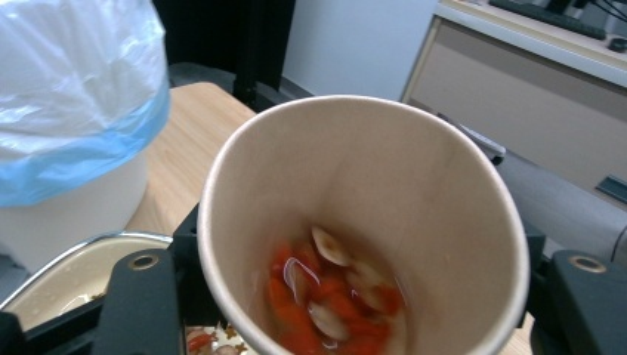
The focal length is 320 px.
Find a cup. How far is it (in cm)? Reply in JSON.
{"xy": [370, 215], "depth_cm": 12.8}
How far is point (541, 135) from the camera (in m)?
1.190
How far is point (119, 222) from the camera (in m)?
0.331
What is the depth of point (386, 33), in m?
1.406
